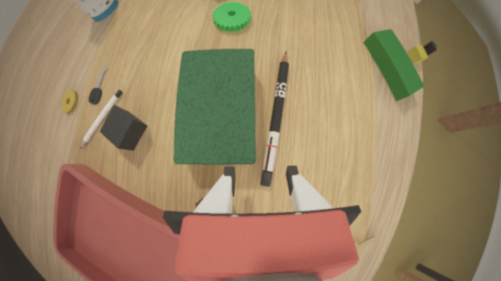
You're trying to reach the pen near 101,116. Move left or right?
left
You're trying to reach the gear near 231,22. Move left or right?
left
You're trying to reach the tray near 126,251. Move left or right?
left
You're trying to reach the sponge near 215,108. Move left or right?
left
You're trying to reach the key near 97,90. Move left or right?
left
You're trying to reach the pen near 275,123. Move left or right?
right
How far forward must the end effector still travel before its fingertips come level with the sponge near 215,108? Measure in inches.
1.5
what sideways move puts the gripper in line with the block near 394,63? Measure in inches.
right by 6.8
